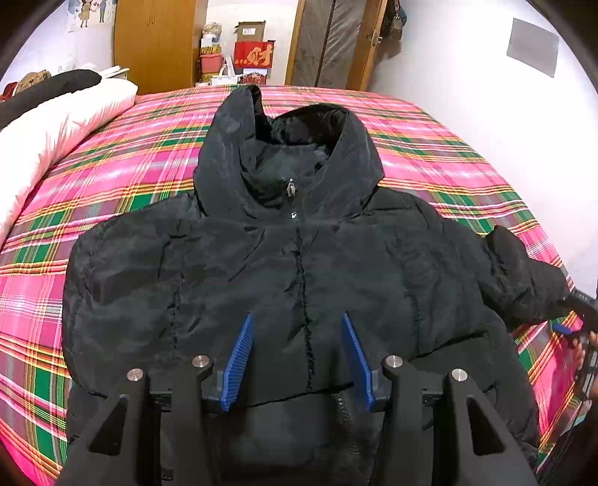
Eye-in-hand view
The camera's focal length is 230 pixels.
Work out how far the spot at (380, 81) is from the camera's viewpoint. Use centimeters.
186.3
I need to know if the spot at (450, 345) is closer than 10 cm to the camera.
No
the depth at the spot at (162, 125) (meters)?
0.467
